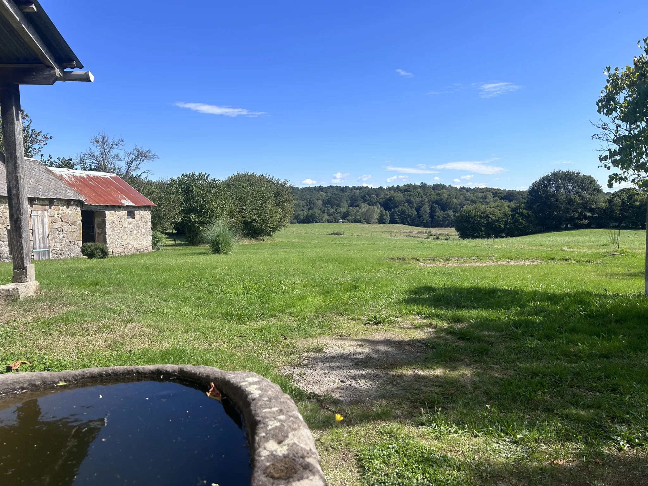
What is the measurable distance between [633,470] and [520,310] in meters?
4.50

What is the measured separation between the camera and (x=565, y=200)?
5609cm

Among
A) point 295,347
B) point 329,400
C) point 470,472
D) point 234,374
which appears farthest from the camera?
point 295,347

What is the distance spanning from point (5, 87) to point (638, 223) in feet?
206

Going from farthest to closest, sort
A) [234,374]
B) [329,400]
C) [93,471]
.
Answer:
[329,400], [234,374], [93,471]

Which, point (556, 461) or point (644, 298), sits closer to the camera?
point (556, 461)

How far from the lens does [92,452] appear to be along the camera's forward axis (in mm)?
2354

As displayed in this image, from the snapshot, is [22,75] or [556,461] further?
[22,75]

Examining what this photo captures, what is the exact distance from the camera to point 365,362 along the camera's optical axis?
4793 mm

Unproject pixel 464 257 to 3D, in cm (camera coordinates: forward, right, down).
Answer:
(1825, 650, 66)

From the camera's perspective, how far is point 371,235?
2154 inches

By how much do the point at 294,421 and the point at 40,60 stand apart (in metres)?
8.10

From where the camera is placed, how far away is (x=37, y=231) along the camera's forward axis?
1677cm

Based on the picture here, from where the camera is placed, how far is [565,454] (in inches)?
109

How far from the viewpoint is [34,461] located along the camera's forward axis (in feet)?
7.44

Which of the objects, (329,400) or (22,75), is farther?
(22,75)

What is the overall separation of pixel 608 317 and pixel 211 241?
696 inches

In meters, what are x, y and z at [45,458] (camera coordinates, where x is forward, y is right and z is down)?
(2.29, -1.61, 1.25)

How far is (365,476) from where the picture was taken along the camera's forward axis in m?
2.52

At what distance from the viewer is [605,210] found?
52.9m

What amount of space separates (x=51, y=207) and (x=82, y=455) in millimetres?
18774

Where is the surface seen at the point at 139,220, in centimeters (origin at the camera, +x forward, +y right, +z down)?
(2311, -1082, -130)

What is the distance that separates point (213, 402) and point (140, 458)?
0.69 meters
